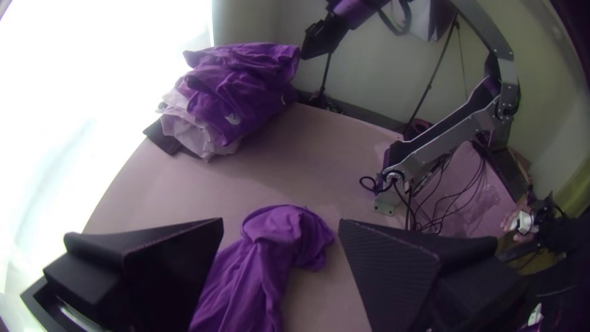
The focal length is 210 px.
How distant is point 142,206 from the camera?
41.3cm

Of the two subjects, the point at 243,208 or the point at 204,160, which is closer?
the point at 243,208

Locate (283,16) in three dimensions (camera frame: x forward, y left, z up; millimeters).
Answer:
(1484, -25, 1321)

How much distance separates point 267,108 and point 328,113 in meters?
0.252

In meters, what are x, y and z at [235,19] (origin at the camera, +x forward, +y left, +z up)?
(0.948, 0.247, 0.836)

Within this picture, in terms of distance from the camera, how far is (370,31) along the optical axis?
4.524 ft

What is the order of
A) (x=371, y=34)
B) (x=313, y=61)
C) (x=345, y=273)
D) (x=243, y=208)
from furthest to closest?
(x=313, y=61), (x=371, y=34), (x=243, y=208), (x=345, y=273)

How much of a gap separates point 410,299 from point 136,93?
0.796m

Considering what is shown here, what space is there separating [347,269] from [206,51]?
57.2cm

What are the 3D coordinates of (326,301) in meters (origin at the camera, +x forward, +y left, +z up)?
(0.328, -0.085, -0.240)

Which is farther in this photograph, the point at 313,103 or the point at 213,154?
the point at 313,103

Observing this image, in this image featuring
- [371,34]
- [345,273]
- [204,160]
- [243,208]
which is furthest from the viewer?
[371,34]

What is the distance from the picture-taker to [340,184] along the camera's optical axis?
0.486 metres

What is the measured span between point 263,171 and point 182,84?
0.290 m

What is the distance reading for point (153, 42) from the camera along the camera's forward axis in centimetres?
53.9

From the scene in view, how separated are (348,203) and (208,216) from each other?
1.010 feet

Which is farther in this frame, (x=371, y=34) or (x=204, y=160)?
(x=371, y=34)

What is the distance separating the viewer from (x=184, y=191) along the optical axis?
447 mm

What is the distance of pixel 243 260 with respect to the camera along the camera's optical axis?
0.351 meters

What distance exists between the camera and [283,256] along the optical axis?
33.9cm

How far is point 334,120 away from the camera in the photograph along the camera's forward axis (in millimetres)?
628

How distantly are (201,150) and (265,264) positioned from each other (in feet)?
1.017

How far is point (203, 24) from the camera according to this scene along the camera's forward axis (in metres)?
0.745
